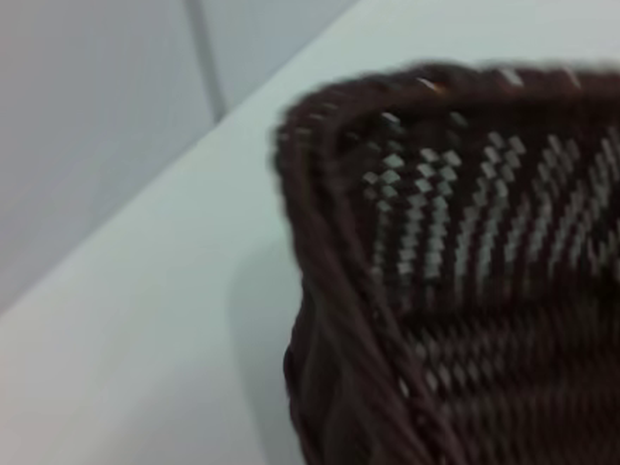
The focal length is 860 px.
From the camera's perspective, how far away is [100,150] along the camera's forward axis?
439 millimetres

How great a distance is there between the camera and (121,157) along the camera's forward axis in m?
0.456

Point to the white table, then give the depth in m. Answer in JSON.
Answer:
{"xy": [97, 392], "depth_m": 0.429}

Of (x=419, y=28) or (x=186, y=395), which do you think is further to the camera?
(x=419, y=28)

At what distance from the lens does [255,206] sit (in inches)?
19.03

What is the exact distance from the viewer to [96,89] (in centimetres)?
41.2

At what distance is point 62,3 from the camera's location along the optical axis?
14.47 inches

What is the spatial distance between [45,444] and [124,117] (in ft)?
0.550

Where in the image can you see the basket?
(491, 307)

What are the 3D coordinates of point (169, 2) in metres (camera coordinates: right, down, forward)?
(-0.070, -0.115, 0.421)

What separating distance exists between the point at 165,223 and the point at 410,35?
7.88 inches

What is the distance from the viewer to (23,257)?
0.436 m

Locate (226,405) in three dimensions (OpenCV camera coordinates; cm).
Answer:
(-4.1, 8.4, 42.0)

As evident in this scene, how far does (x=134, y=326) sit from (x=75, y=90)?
128 millimetres

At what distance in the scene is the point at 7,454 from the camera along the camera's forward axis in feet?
1.363

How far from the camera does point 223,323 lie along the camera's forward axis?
1.456 ft

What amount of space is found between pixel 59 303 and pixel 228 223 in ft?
0.333

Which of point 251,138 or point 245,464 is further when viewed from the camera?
point 251,138
